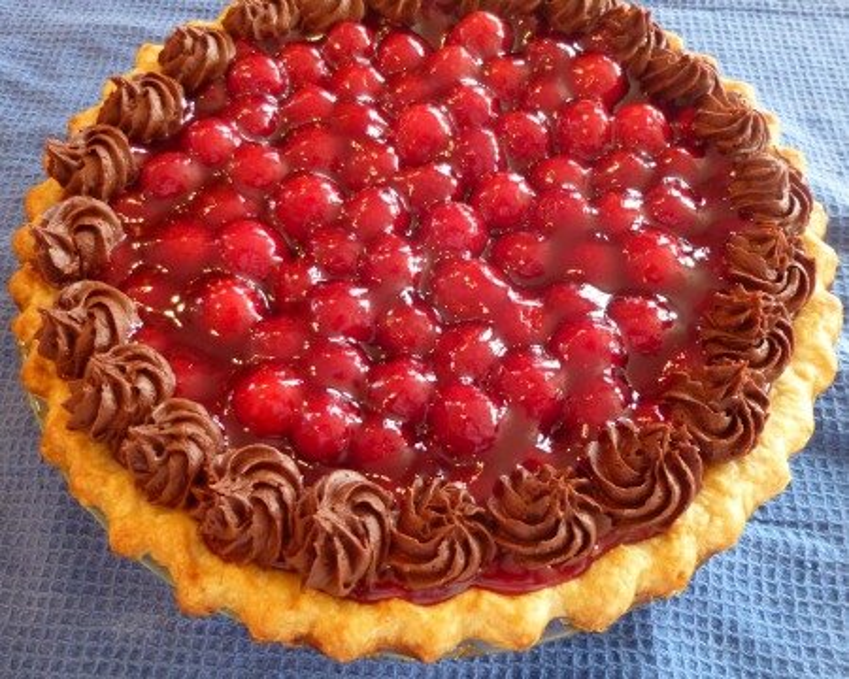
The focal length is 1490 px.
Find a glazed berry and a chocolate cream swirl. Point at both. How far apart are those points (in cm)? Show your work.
Glazed berry: pixel (225, 308), depth: about 43.5 cm
Chocolate cream swirl: pixel (342, 532), depth: about 39.0 cm
Offset in the image plane: about 7.0 cm
Depth offset = 43.5 - 39.0 = 4.5 cm
Distance = sqrt(offset in the image plane^2 + depth offset^2) = sqrt(7.0^2 + 4.5^2) = 8.3 cm
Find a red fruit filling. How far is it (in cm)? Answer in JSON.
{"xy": [421, 251], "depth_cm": 45.3}
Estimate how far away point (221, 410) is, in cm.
42.3
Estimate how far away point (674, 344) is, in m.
0.443
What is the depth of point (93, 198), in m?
0.460
